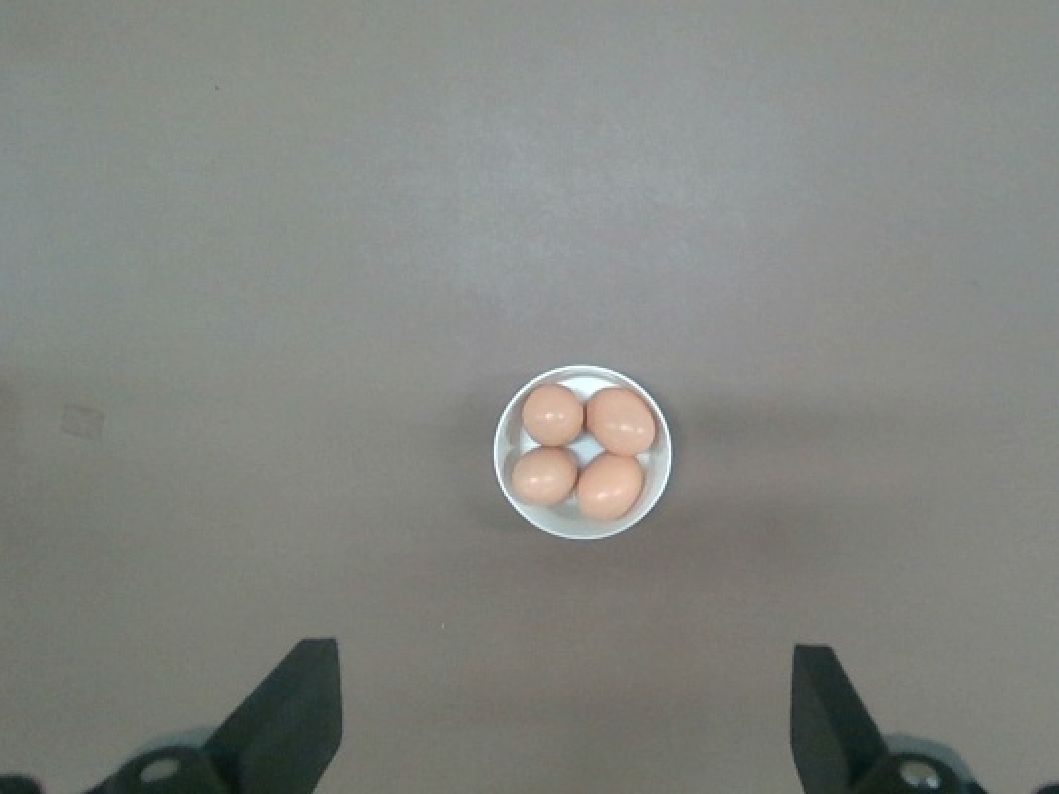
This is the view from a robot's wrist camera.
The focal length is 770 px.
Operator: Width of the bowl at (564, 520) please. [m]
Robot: 0.120 m.
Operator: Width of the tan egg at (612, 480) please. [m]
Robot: 0.043 m.
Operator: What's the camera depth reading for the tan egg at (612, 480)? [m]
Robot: 0.519 m.
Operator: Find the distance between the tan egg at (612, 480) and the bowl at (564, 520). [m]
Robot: 0.045 m.
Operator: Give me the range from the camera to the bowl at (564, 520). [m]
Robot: 0.529 m.
